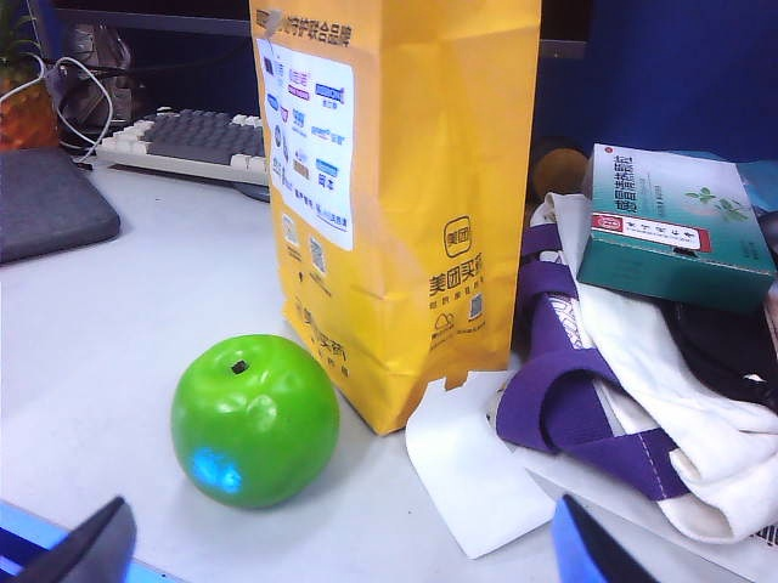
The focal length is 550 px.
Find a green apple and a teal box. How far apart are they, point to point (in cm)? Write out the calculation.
Green apple: pixel (255, 415), depth ≈ 24.8 cm
Teal box: pixel (676, 233), depth ≈ 34.5 cm
Difference in the image plane ≈ 25.4 cm
Depth difference = 34.5 − 24.8 = 9.7 cm
Distance = √(difference in the image plane² + depth difference²) = √(25.4² + 9.7²) = 27.2 cm
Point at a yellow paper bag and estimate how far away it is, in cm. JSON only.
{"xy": [395, 102], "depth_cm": 23.2}
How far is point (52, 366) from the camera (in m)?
0.372
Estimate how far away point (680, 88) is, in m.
0.610
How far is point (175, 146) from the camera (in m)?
0.686
